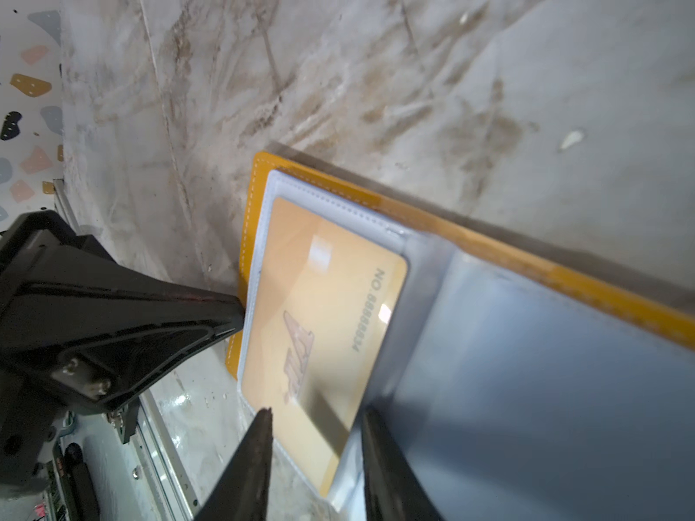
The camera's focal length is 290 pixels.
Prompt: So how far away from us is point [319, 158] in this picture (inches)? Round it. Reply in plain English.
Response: The range from the camera to point [319, 158] is 4 in.

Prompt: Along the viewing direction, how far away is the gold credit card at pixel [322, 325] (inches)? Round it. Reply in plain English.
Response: From the lens, the gold credit card at pixel [322, 325] is about 4 in away.

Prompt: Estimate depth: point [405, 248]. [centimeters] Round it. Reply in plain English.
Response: The distance from the camera to point [405, 248] is 8 cm.

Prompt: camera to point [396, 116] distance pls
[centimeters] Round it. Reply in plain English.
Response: The distance between the lens and point [396, 116] is 8 cm.

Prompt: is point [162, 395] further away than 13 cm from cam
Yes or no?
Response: Yes.

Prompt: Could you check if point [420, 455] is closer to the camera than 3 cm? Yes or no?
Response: No.

